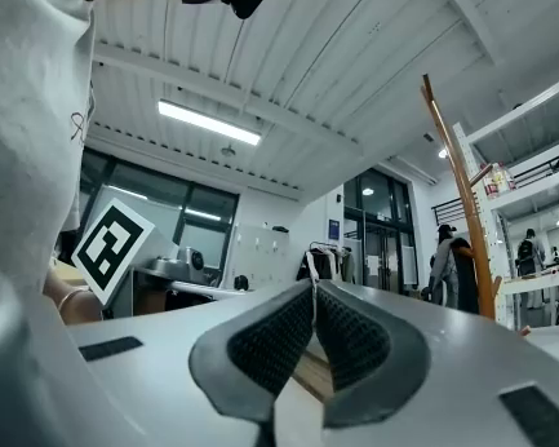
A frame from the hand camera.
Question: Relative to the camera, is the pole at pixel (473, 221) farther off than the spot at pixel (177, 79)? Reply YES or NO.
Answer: NO

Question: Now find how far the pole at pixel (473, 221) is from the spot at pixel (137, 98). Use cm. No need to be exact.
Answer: 344 cm

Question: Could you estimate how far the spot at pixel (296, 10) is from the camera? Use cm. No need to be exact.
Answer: 95 cm

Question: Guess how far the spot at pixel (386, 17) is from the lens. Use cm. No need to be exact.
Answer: 82 cm

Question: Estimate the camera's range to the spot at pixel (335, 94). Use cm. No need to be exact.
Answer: 168 cm

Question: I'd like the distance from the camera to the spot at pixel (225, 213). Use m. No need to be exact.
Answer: 3.76 m

